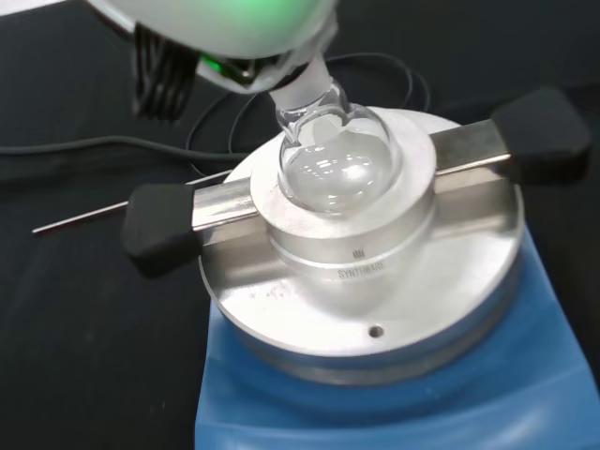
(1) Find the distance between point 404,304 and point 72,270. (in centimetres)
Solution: around 25.7 cm
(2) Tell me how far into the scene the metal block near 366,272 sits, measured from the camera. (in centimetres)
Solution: around 23.5 cm
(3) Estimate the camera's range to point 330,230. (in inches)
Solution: around 8.8 in
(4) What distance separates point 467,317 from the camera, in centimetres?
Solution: around 22.5 cm
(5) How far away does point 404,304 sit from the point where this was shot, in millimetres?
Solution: around 232 mm
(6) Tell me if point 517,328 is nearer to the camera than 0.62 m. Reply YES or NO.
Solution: YES
